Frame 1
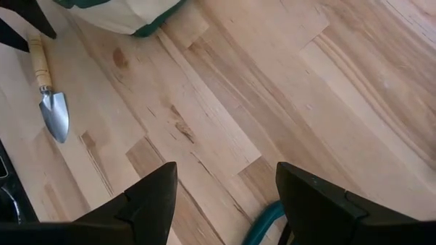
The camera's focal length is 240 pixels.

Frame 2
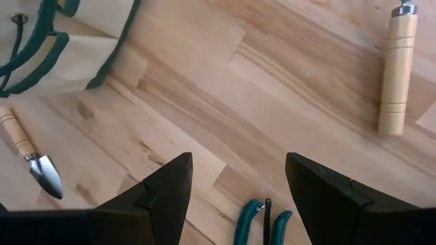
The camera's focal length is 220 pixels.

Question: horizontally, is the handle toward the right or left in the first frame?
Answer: left

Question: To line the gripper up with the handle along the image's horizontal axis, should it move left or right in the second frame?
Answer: right

